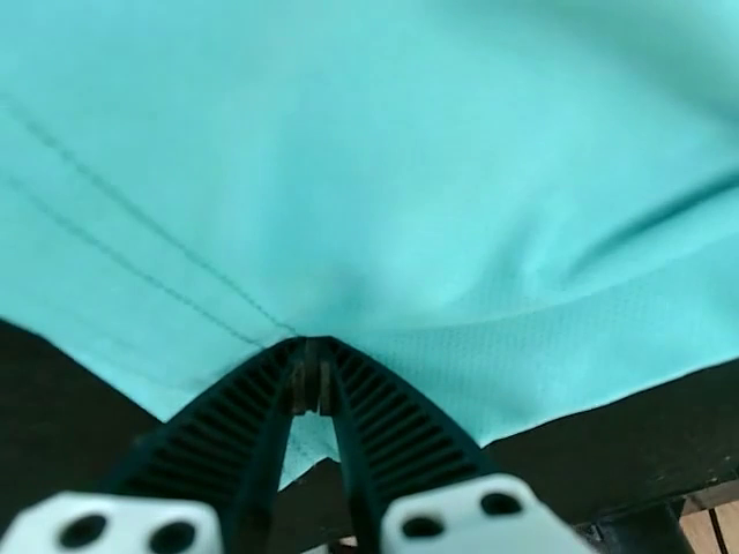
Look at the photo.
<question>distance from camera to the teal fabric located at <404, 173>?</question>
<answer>around 4.0 inches</answer>
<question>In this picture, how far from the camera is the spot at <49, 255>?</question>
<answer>around 4.1 inches</answer>
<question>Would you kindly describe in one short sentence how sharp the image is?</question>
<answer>The image is rather soft and slightly blurry.</answer>
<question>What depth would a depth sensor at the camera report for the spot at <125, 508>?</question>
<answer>around 2.9 inches</answer>
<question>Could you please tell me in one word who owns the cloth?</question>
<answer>Unknown</answer>
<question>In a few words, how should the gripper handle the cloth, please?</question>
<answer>Pinch it firmly and lift slowly.</answer>
